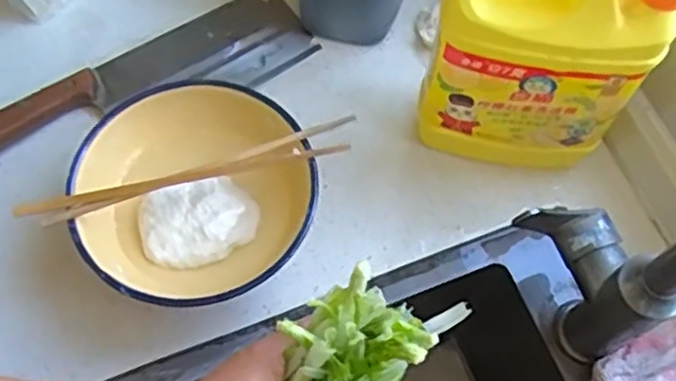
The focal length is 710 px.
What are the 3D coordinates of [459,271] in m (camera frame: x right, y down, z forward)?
(0.095, 0.063, 0.554)

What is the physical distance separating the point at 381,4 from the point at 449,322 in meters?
0.282

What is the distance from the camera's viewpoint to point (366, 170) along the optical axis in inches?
23.10

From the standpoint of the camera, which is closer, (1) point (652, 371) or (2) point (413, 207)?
(1) point (652, 371)

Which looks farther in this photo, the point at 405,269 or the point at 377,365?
the point at 405,269

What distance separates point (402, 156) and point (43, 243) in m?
0.298

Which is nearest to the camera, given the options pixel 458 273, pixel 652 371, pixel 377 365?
pixel 377 365

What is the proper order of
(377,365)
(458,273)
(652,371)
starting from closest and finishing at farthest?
(377,365), (652,371), (458,273)

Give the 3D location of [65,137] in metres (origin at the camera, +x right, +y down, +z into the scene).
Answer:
(-0.230, -0.044, 0.599)

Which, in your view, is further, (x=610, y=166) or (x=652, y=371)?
(x=610, y=166)

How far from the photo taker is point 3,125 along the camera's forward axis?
58.0 centimetres

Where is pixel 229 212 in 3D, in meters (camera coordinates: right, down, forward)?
(-0.081, 0.017, 0.530)

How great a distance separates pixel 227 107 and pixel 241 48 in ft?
0.354

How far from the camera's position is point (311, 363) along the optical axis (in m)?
0.413

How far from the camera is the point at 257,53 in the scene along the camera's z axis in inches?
24.50

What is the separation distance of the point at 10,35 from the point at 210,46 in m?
0.189

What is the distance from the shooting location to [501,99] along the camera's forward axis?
0.496 m

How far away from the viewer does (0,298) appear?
557 mm

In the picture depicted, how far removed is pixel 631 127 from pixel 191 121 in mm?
348

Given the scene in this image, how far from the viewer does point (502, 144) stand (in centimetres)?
54.9

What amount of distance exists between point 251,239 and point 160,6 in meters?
0.268

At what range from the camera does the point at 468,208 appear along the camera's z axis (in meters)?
0.578

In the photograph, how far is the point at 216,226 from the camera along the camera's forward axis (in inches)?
20.65
